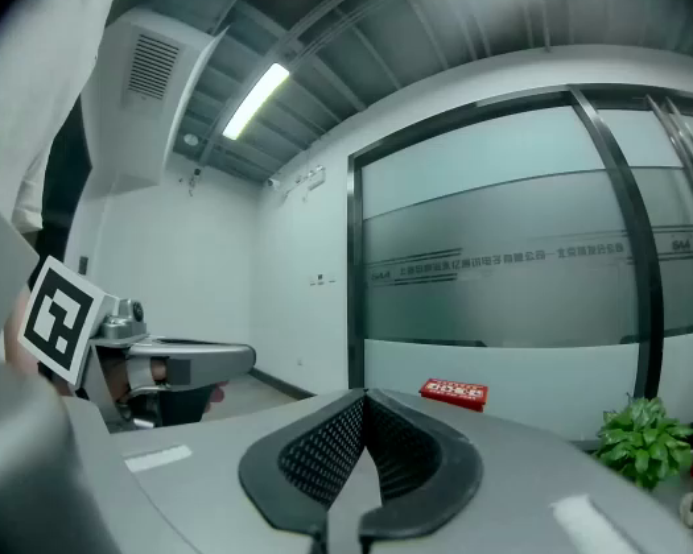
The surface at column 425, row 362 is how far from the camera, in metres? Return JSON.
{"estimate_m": 1.230}
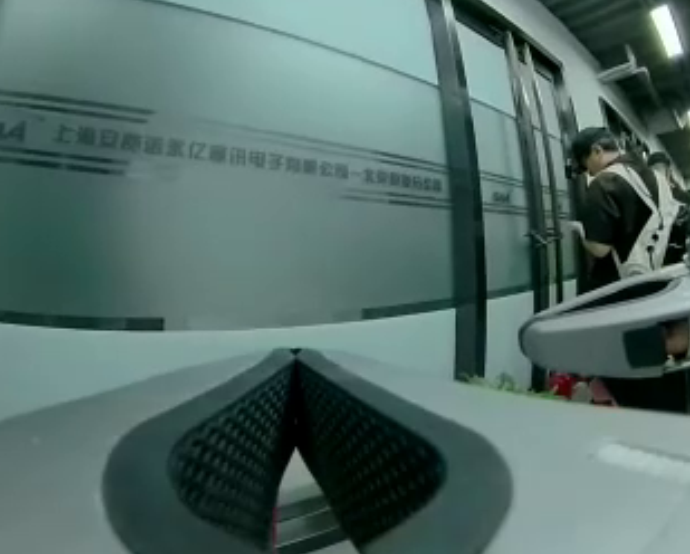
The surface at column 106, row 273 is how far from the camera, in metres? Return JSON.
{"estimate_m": 0.776}
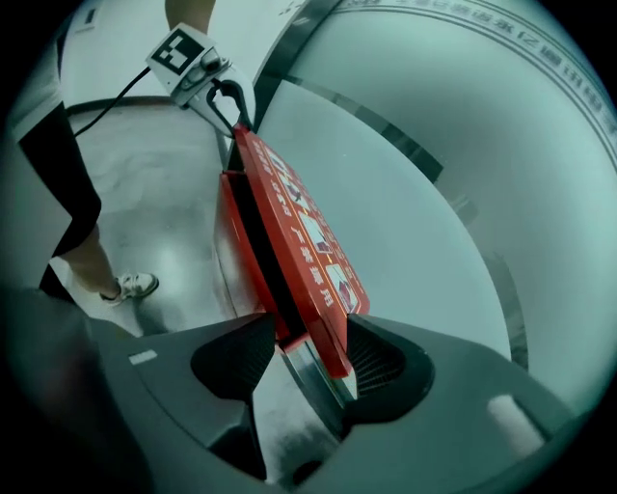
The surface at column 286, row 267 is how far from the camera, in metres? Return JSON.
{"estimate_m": 0.098}
